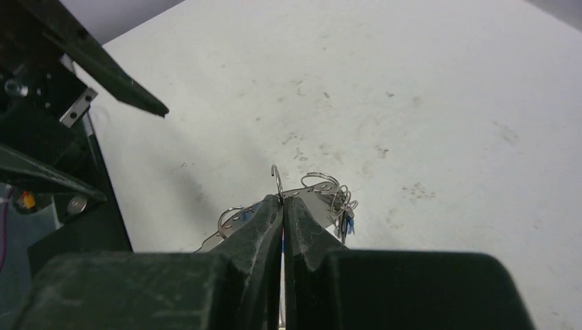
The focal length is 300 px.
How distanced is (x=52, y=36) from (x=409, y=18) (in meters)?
0.491

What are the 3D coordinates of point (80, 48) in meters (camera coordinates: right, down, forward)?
(-0.155, -0.086, 0.220)

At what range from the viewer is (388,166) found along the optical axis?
15.26 inches

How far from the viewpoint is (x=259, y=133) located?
1.451 feet

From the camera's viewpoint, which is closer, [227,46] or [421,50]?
[421,50]

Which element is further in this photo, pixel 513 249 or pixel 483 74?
pixel 483 74

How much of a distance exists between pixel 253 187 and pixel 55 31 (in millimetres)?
261

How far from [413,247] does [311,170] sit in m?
0.154

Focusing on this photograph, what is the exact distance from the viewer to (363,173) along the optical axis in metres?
0.389

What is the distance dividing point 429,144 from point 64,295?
418 mm

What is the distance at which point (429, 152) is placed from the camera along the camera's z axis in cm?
38.6

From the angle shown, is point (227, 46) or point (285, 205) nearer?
point (285, 205)

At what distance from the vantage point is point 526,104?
393 millimetres

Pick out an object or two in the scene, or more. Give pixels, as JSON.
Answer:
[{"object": "keyring", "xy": [322, 205]}]

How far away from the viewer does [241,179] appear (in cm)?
41.5

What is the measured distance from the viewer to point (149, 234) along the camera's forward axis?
0.401 metres

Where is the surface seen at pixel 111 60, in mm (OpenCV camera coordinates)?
(-138, -81, 230)

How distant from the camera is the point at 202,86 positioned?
50.4 centimetres
